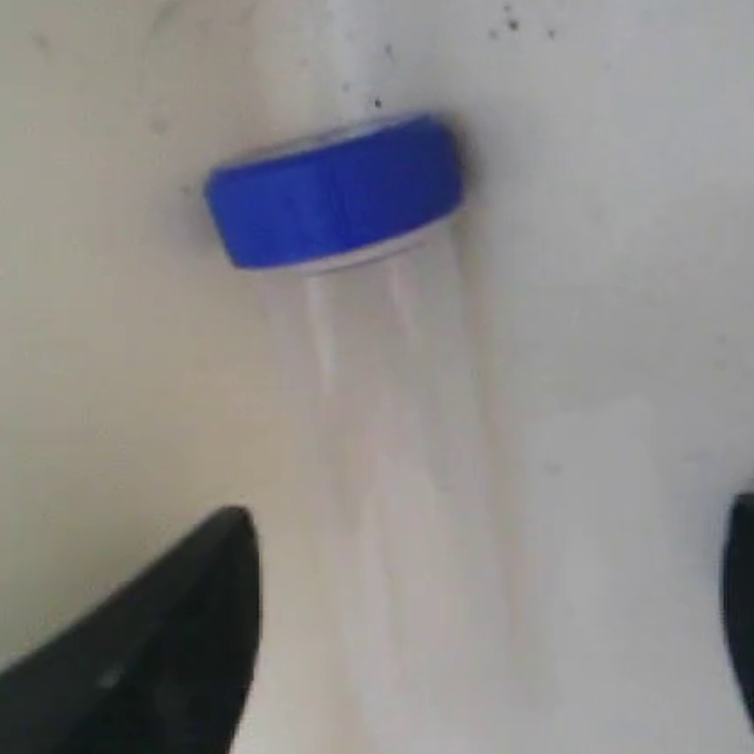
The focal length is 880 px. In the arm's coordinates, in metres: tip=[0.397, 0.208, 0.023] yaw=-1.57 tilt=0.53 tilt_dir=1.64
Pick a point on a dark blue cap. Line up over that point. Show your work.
Dark blue cap: at (338, 192)
Going straight down, the gripper lands at: (544, 504)
Gap right in the picture ≈ -0.016 m
Gap up in the picture ≈ 0.051 m
Picture right, in the arm's axes = (cos(yaw), sin(yaw)) = (cos(-1.57), sin(-1.57)) = (0.001, -1.000)
Picture up, in the arm's axes = (-sin(yaw), cos(yaw)) = (1.000, 0.001)
Move = gap right * picture right + gap up * picture up = -0.016 * (0.001, -1.000) + 0.051 * (1.000, 0.001) = (0.051, 0.016) m
Goal = tip + move = (0.397, 0.208) + (0.051, 0.016) = (0.448, 0.224) m
Length of the move = sqrt(0.051^2 + 0.016^2) = 0.053 m
Lined up already (within 0.02 m)? 0.053 >= 0.02, so no
